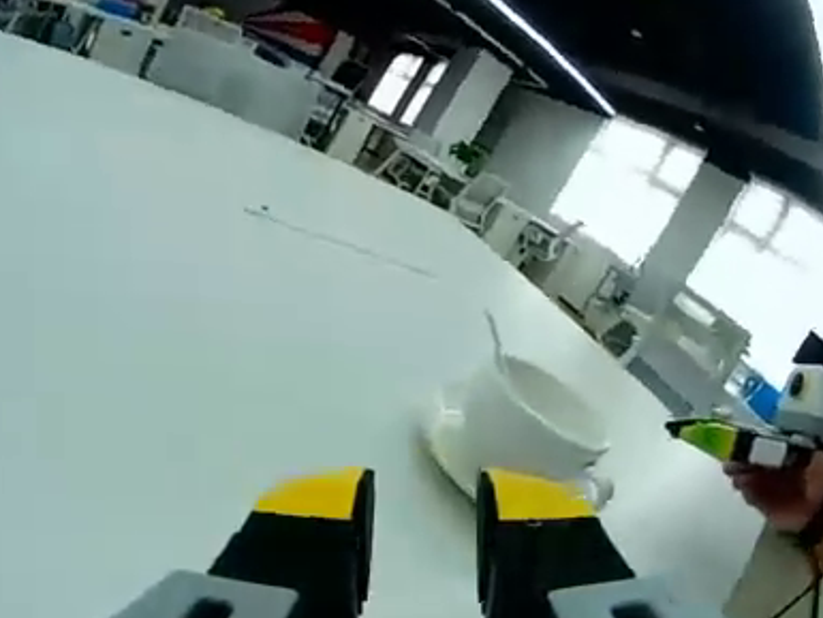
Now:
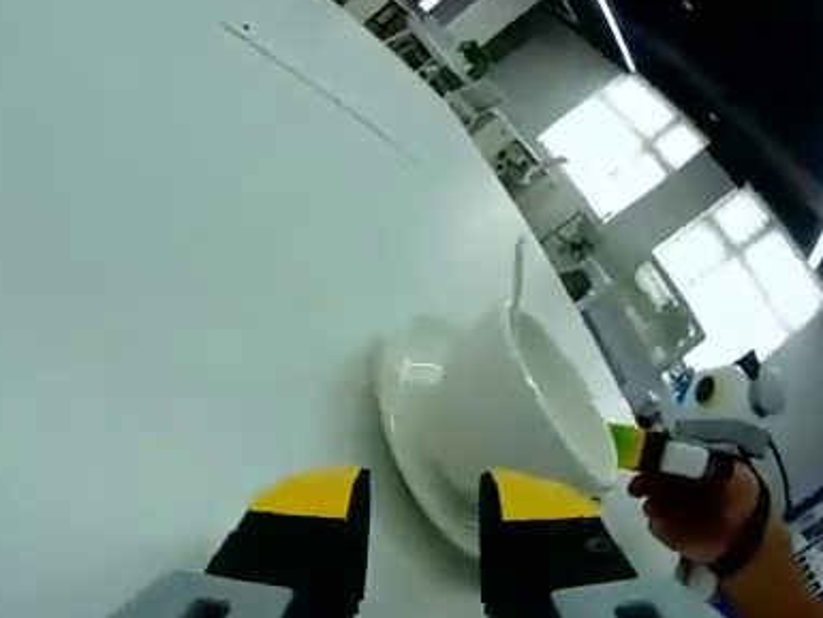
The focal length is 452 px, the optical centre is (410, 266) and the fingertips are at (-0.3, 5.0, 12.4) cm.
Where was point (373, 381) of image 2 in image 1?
[429, 434]
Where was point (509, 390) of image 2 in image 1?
[513, 415]
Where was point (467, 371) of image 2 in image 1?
[480, 408]
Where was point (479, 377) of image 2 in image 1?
[491, 411]
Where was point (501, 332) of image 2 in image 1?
[491, 372]
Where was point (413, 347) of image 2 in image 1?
[445, 404]
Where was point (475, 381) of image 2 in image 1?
[489, 415]
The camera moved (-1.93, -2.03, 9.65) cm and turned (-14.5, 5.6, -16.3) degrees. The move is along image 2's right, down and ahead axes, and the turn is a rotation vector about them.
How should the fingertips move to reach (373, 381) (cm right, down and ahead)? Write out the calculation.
In image 1: (429, 434)
Lens distortion: too large to triangulate
Depth ≈ 21.9 cm
Right of the camera = (x − centre x) × depth / focal length = (373 − 410) × 21.9 / 452 = -1.8 cm
Down from the camera = (y − centre y) × depth / focal length = (381 − 266) × 21.9 / 452 = 5.6 cm
Offset = (right, down, depth) − fingertips = (-1.8, 5.6, 21.9) − (-0.3, 5.0, 12.4) = (-1.5, 0.6, 9.5) cm
Between the fingers? no
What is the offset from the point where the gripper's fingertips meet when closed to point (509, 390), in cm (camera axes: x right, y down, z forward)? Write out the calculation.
In image 1: (513, 415)
Lens distortion: too large to triangulate
Depth ≈ 16.1 cm
Right of the camera ≈ 3.7 cm
Down from the camera ≈ 4.6 cm
Offset = (right, down, depth) − fingertips = (3.7, 4.6, 16.1) − (-0.3, 5.0, 12.4) = (4.0, -0.4, 3.7) cm
Between the fingers? no
